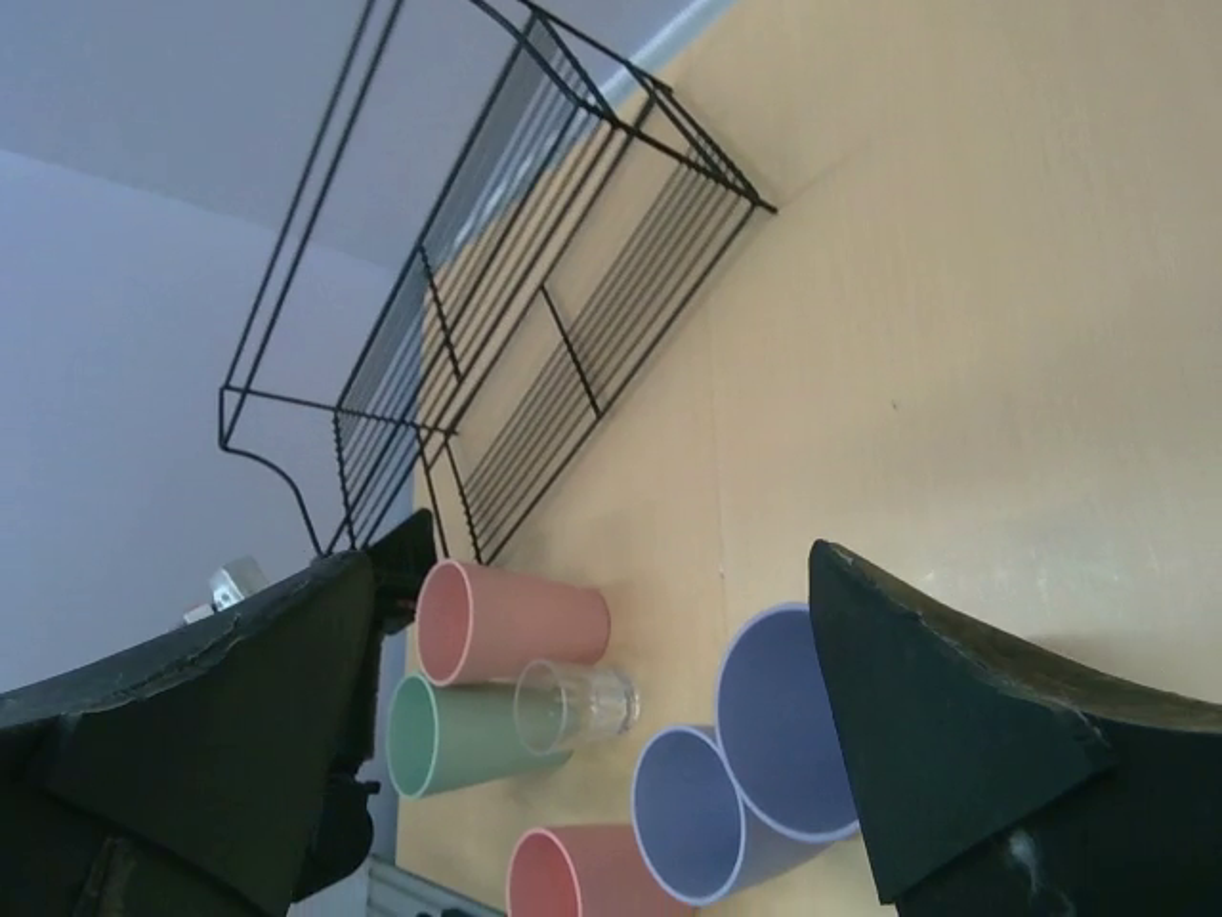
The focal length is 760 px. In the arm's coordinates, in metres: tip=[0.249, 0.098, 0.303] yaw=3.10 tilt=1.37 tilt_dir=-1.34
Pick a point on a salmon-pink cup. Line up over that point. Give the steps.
Salmon-pink cup: pixel (485, 619)
Spot straight below the gripper: (1139, 650)
Gap right in the image ≈ -0.333 m
Gap up in the image ≈ 0.045 m
Image right, in the arm's axes = (cos(yaw), sin(yaw)) = (cos(3.10), sin(3.10)) = (-0.999, 0.042)
Image up, in the arm's axes = (-sin(yaw), cos(yaw)) = (-0.042, -0.999)
Move = gap right × image right + gap up × image up = -0.333 × (-0.999, 0.042) + 0.045 × (-0.042, -0.999) = (0.331, -0.059) m
New position = tip + move = (0.249, 0.098) + (0.331, -0.059) = (0.580, 0.039) m
Length of the move = √(0.331² + (-0.059)²) = 0.336 m
Lined up before the move (within 0.02 m)? 0.336 ≥ 0.02, so no
